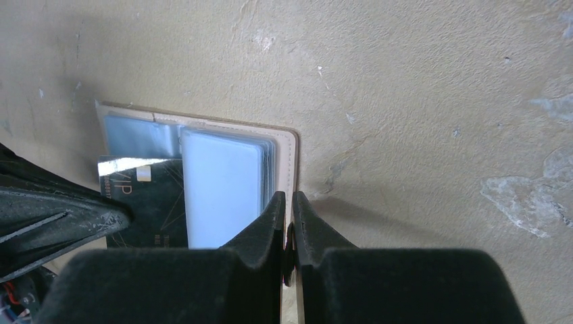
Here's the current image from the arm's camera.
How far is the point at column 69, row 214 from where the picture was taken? 18.0 centimeters
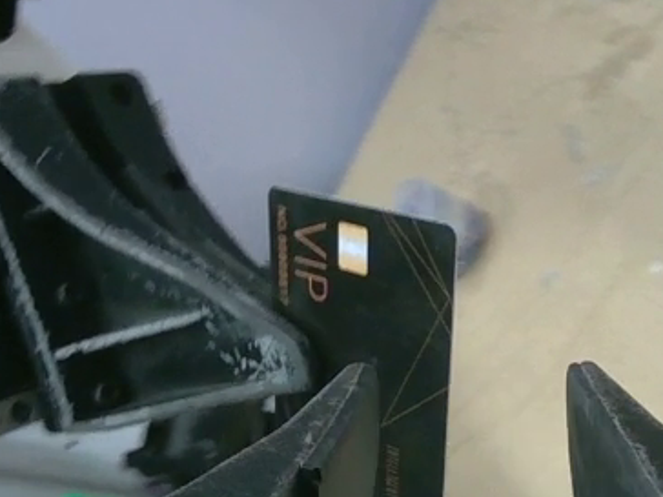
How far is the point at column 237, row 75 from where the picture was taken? 76.4 centimeters
